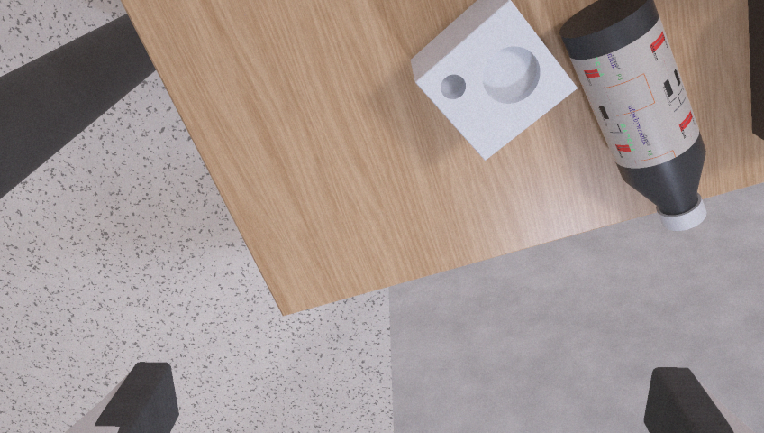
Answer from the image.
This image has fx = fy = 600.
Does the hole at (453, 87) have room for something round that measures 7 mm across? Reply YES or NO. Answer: YES
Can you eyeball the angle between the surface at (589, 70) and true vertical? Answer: roughly 33°
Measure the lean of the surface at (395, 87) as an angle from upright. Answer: roughly 90°
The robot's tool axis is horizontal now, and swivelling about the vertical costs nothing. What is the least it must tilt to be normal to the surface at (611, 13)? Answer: roughly 0°
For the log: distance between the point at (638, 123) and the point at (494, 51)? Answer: roughly 103 mm
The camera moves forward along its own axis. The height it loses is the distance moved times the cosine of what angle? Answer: roughly 29°
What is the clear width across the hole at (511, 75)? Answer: roughly 34 mm
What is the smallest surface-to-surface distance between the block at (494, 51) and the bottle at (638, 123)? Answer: roughly 7 mm
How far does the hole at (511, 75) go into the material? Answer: roughly 9 mm
